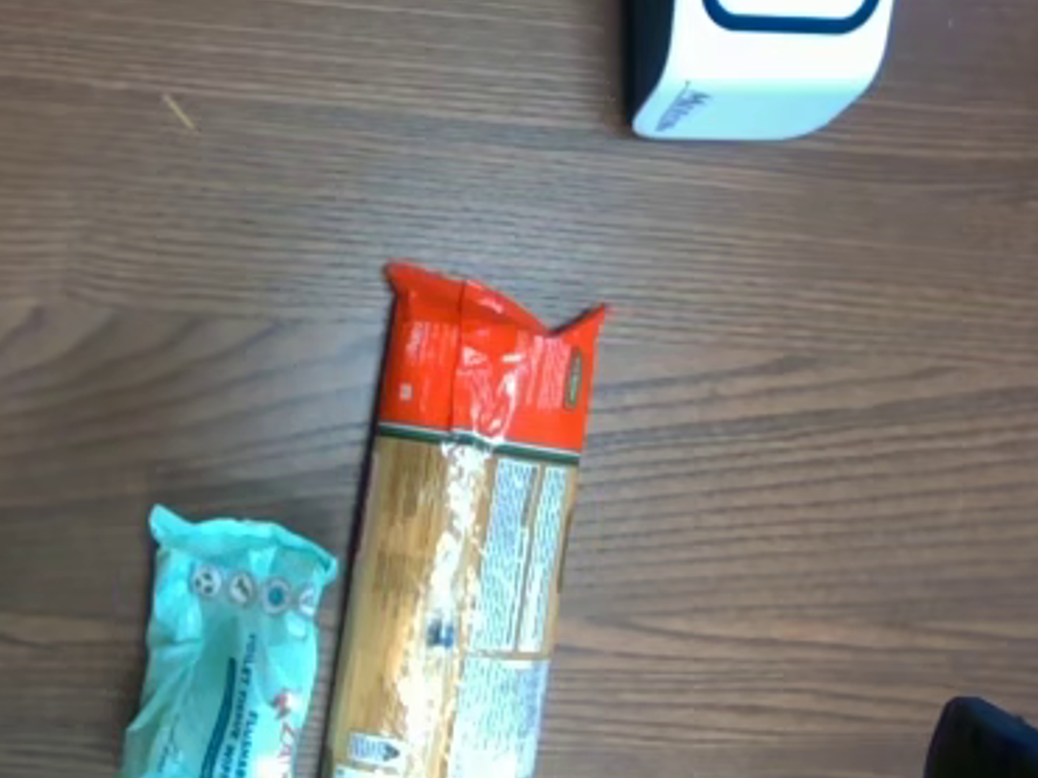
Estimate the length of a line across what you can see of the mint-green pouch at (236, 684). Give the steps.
Real size ≈ 6.2 cm
Edges: (149, 671), (309, 696)
Size in pixels = √((309 - 149)² + (696 - 671)²) = 162 px
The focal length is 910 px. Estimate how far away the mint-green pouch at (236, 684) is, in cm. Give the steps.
Depth = focal length × real size / size in pixels = 910 × 6.2 / 162 = 34.8 cm
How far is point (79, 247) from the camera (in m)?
0.365
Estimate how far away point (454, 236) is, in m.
0.388
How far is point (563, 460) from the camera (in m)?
0.363
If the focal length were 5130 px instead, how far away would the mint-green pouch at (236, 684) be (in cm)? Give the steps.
Depth = focal length × real size / size in pixels = 5130 × 6.2 / 162 = 196.3 cm
